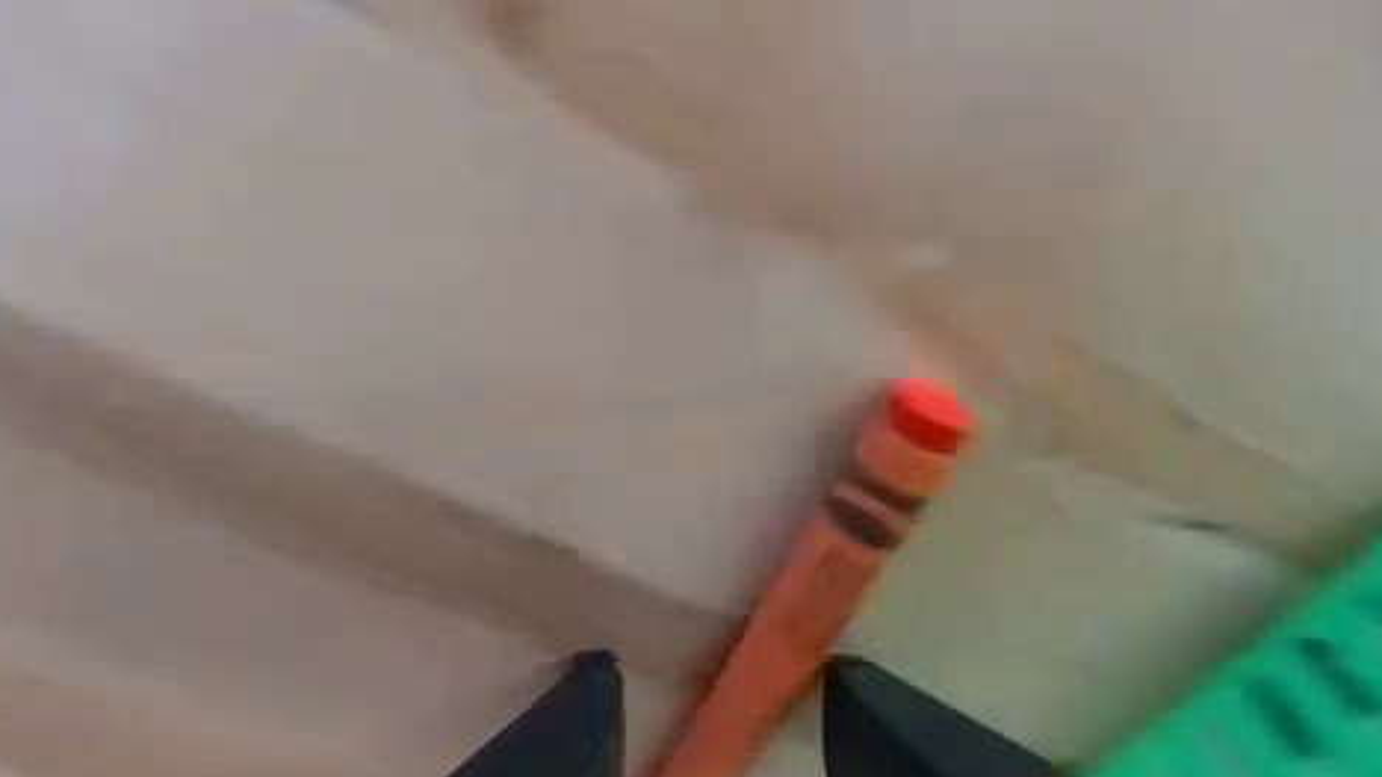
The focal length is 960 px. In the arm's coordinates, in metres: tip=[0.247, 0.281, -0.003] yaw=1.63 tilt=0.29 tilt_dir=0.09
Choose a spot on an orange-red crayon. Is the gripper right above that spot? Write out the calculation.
Orange-red crayon: at (778, 651)
Spot straight below the gripper: (736, 694)
Error right in the picture ≈ 0.004 m
Error up in the picture ≈ 0.007 m
Picture right, in the arm's axes = (cos(yaw), sin(yaw)) = (cos(1.63), sin(1.63)) = (-0.059, 0.998)
Picture up, in the arm's axes = (-sin(yaw), cos(yaw)) = (-0.998, -0.059)
Move = error right · picture right + error up · picture up = 0.004 · (-0.059, 0.998) + 0.007 · (-0.998, -0.059) = (-0.007, 0.004) m
Target = tip + move = (0.247, 0.281) + (-0.007, 0.004) = (0.240, 0.285) m
Distance to move = √((-0.007)² + 0.004²) = 0.008 m
Lined up (within 0.02 m)? 0.008 < 0.02, so yes
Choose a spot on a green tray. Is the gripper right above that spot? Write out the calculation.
Green tray: at (1336, 710)
Spot straight below the gripper: (736, 694)
Error right in the picture ≈ 0.060 m
Error up in the picture ≈ 0.009 m
Picture right, in the arm's axes = (cos(yaw), sin(yaw)) = (cos(1.63), sin(1.63)) = (-0.059, 0.998)
Picture up, in the arm's axes = (-sin(yaw), cos(yaw)) = (-0.998, -0.059)
Move = error right · picture right + error up · picture up = 0.060 · (-0.059, 0.998) + 0.009 · (-0.998, -0.059) = (-0.013, 0.059) m
Target = tip + move = (0.247, 0.281) + (-0.013, 0.059) = (0.234, 0.340) m
Distance to move = √((-0.013)² + 0.059²) = 0.060 m
Lined up (within 0.02 m)? 0.060 ≥ 0.02, so no
